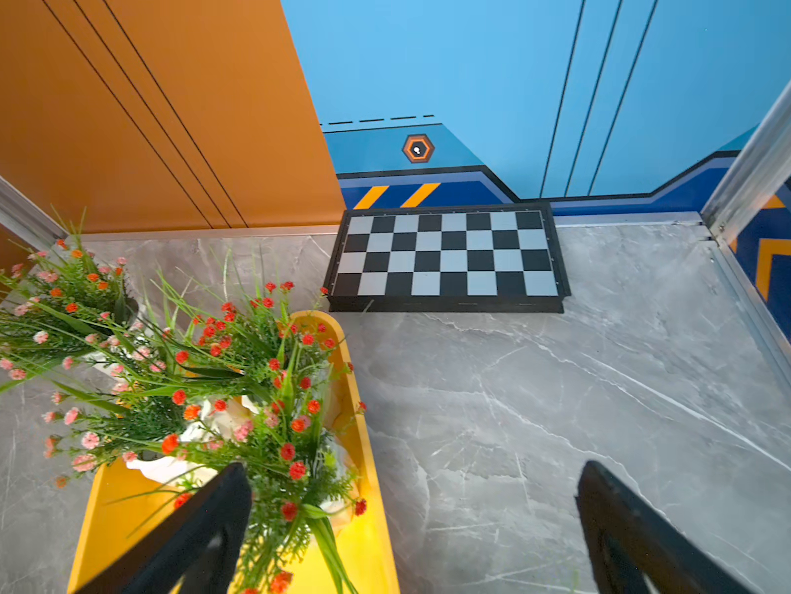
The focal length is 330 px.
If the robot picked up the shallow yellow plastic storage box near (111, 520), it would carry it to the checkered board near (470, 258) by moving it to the right in the frame.
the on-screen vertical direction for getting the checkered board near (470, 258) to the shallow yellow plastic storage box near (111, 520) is down
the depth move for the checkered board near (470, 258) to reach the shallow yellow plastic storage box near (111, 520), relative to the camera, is closer
